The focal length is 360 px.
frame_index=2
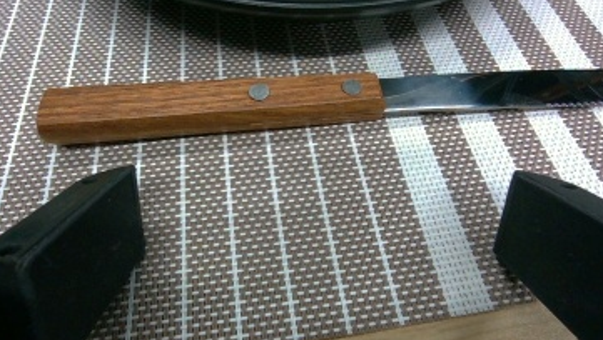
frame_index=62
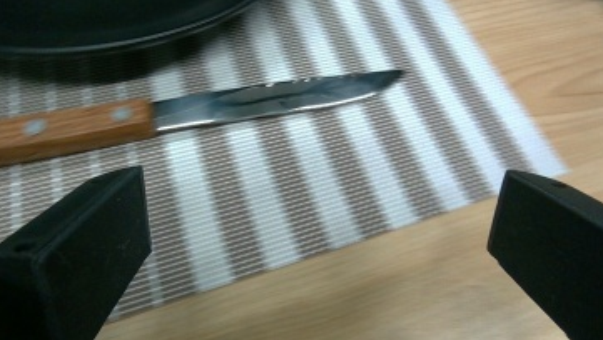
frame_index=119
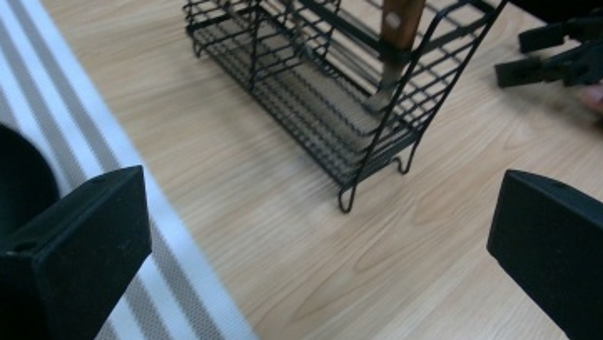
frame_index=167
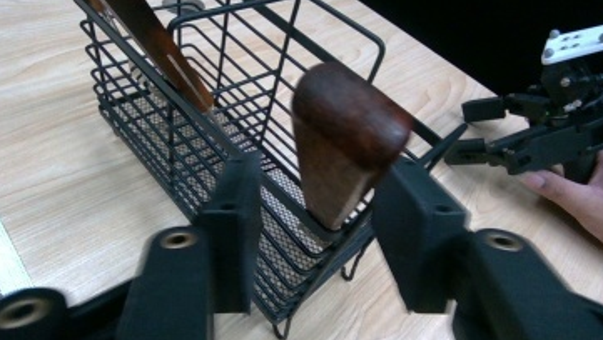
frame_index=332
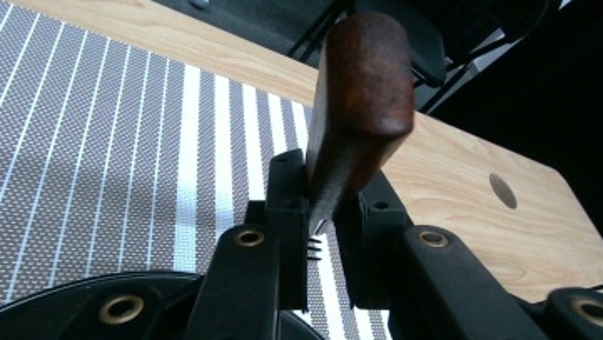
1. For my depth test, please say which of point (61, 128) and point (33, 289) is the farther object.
point (61, 128)
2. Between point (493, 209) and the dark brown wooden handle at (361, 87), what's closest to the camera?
the dark brown wooden handle at (361, 87)
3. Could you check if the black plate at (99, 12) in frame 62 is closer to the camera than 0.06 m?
no
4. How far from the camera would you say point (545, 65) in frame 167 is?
0.289 m
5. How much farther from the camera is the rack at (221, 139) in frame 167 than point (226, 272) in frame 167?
0.064 m
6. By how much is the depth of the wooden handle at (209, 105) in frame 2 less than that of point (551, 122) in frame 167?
0.200 m
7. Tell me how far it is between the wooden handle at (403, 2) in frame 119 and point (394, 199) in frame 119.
0.167 m
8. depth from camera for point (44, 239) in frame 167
0.219 m
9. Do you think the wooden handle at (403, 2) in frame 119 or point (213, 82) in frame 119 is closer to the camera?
the wooden handle at (403, 2) in frame 119
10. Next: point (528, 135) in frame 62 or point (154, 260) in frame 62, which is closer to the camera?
point (154, 260) in frame 62
